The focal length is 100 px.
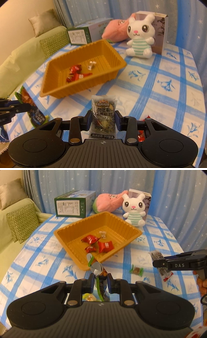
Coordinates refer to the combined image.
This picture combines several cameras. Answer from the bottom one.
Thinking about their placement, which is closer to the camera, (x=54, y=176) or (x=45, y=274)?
(x=45, y=274)

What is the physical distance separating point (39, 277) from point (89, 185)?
0.838m

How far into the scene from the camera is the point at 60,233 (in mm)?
340

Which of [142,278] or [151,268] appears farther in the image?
[151,268]

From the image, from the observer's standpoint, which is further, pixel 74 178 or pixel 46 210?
pixel 46 210

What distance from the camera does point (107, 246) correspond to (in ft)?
1.113

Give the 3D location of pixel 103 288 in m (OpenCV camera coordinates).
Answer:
(0.003, 0.054, 0.135)

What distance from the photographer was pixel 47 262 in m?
0.308

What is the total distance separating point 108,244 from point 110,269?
0.092m

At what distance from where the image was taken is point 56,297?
0.064 m

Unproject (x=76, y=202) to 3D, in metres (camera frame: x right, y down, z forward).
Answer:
(-0.134, -0.273, 0.472)

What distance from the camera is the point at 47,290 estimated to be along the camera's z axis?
73 mm

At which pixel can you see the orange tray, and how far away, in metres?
(67, 232), 0.358 metres

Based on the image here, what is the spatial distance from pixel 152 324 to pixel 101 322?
2.9 cm

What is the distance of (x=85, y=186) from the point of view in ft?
2.354

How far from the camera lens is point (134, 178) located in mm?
508

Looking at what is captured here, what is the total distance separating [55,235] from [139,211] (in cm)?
40.9

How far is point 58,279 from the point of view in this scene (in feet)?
0.878
